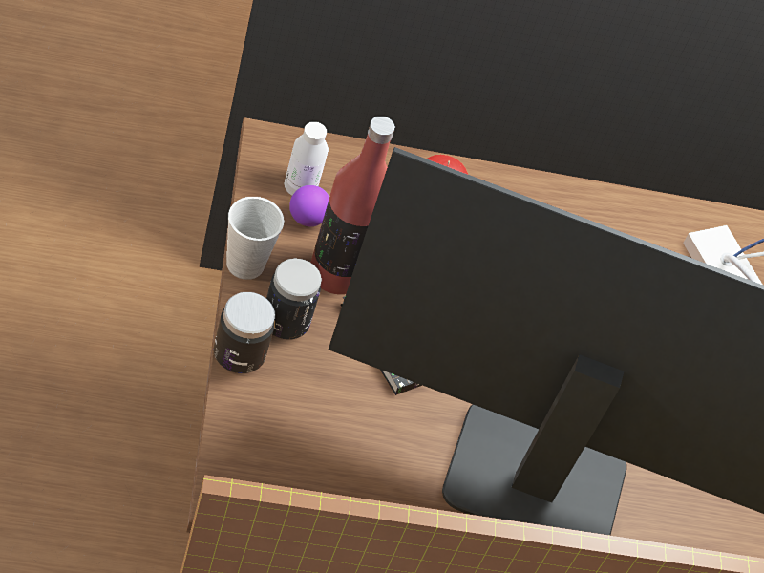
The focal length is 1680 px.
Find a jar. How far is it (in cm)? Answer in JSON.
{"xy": [244, 332], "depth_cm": 207.9}
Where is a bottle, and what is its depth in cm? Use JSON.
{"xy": [351, 209], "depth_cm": 212.0}
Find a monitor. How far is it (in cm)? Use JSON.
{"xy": [557, 349], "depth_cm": 193.5}
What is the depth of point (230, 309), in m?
2.09
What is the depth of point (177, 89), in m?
3.29
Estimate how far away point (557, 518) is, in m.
2.11
